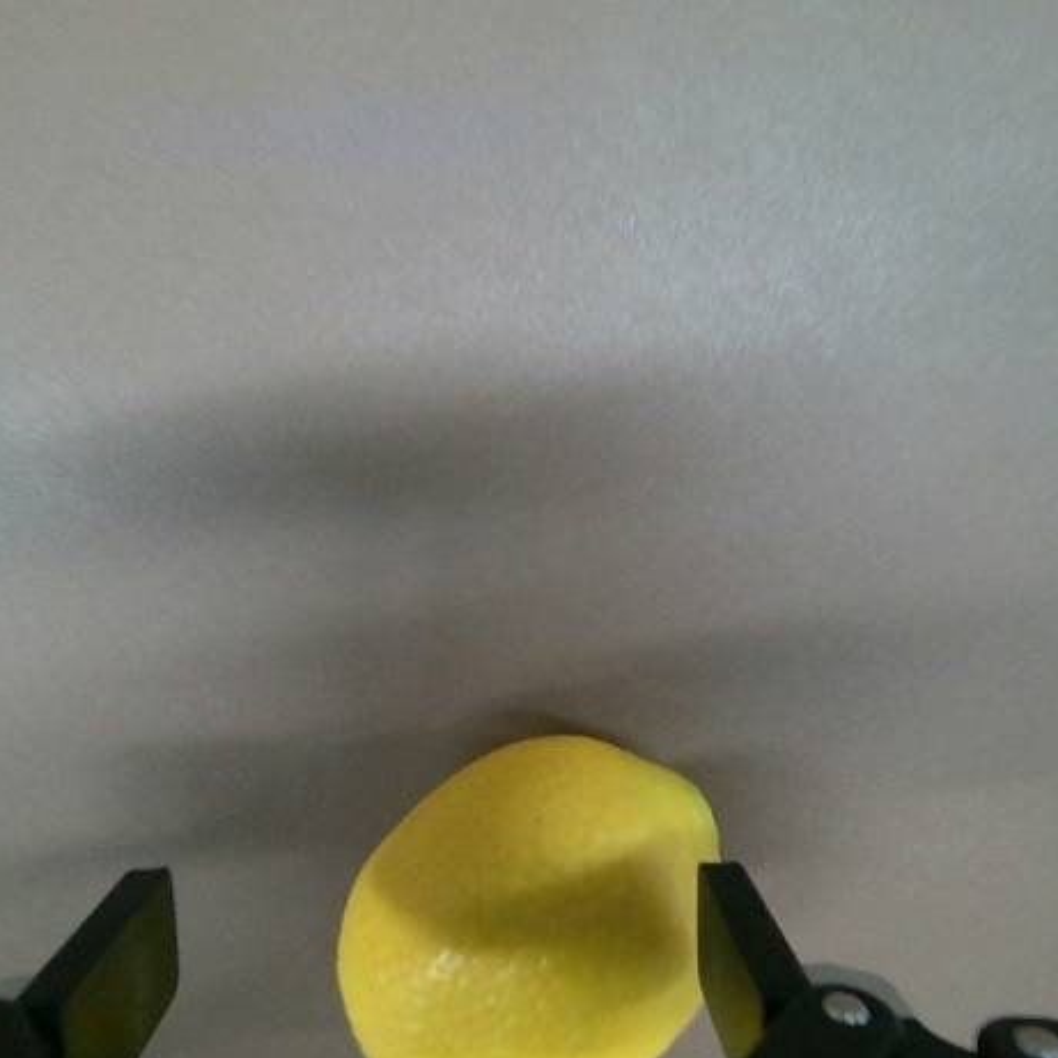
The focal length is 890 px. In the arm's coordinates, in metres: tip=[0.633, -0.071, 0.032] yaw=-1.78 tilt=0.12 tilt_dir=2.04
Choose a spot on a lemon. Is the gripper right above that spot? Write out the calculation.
Lemon: at (526, 953)
Spot straight below the gripper: (438, 877)
Offset right in the image ≈ 0.017 m
Offset up in the image ≈ 0.001 m
Image right, in the arm's axes = (cos(yaw), sin(yaw)) = (cos(-1.78), sin(-1.78)) = (-0.208, -0.978)
Image up, in the arm's axes = (-sin(yaw), cos(yaw)) = (0.978, -0.208)
Move = offset right · image right + offset up · image up = 0.017 · (-0.208, -0.978) + 0.001 · (0.978, -0.208) = (-0.003, -0.017) m
Target = tip + move = (0.633, -0.071) + (-0.003, -0.017) = (0.630, -0.088) m
Length of the move = √((-0.003)² + (-0.017)²) = 0.017 m
Lined up (within 0.02 m)? 0.017 < 0.02, so yes
